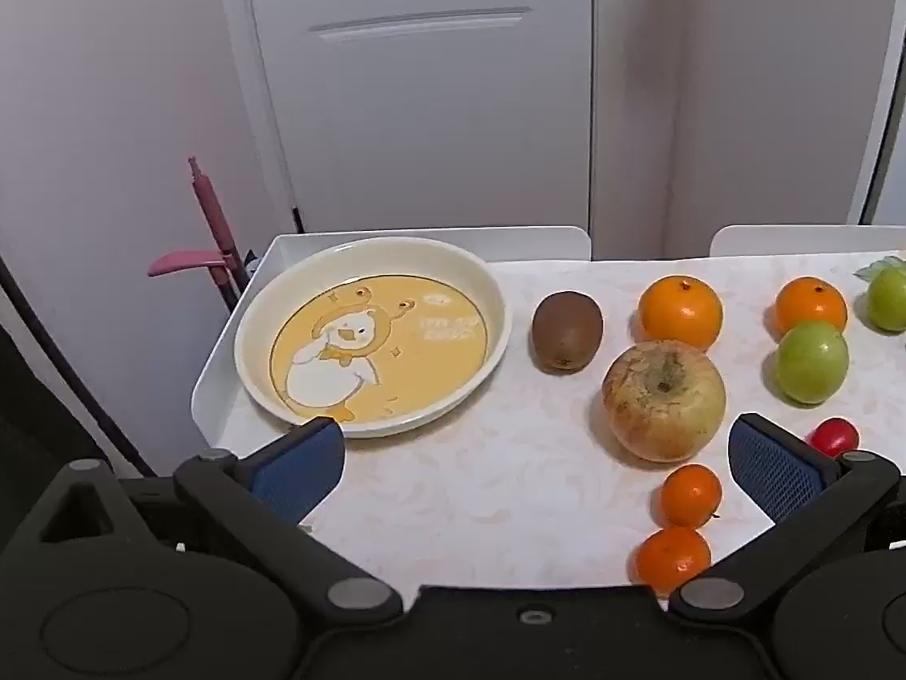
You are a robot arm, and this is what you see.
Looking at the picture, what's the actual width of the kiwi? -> roughly 5.1 centimetres
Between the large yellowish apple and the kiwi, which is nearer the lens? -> the large yellowish apple
